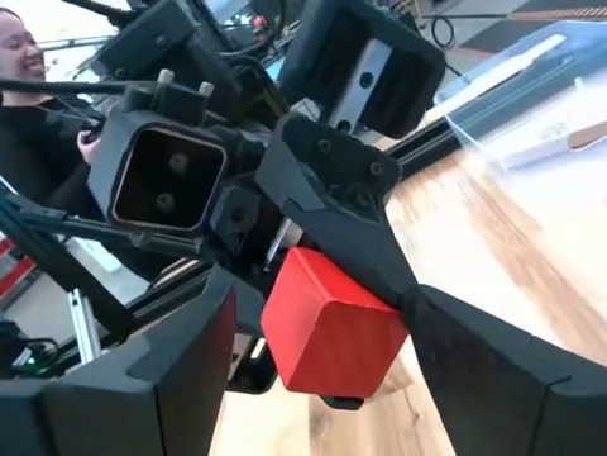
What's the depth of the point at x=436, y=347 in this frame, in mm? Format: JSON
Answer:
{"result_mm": 89}
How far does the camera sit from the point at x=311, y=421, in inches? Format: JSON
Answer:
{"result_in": 12}
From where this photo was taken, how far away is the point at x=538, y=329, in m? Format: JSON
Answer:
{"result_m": 0.26}
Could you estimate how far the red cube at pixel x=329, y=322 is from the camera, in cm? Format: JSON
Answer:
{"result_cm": 11}
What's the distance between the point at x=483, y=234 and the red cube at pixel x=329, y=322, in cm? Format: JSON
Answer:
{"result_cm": 29}
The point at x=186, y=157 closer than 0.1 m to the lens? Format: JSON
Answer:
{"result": false}
